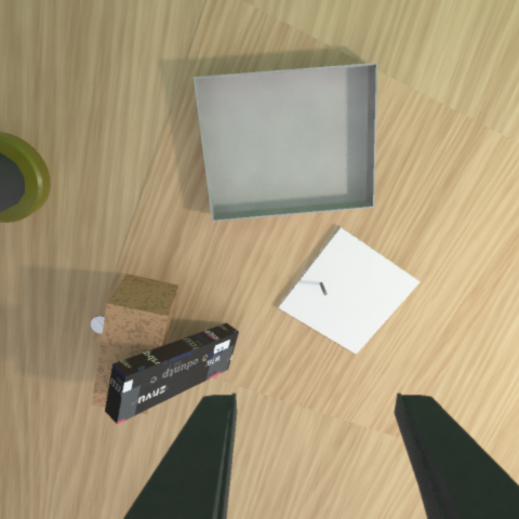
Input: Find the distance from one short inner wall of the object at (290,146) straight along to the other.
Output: 16.9 centimetres
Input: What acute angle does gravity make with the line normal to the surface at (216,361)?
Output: 48 degrees
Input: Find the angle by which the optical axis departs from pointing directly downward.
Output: 22 degrees
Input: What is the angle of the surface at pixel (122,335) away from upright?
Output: 90 degrees
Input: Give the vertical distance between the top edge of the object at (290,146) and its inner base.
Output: 2.6 centimetres
